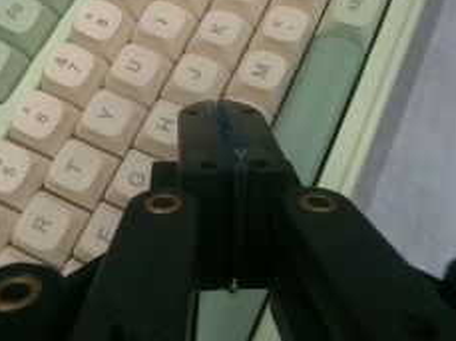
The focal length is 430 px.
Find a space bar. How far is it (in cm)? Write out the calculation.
Location: (329, 70)
Endpoints: (290, 97), (340, 116)
Apparent size = √((340 - 290)² + (116 - 97)²) = 53 px
Real size ≈ 1.6 cm
Distance = focal length · real size / apparent size = 430 · 1.6 / 53 = 13.0 cm
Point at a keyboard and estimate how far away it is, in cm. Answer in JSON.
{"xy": [148, 20], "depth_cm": 14.4}
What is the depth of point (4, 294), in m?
0.062
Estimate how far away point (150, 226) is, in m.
0.072
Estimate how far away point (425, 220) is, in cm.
14.2
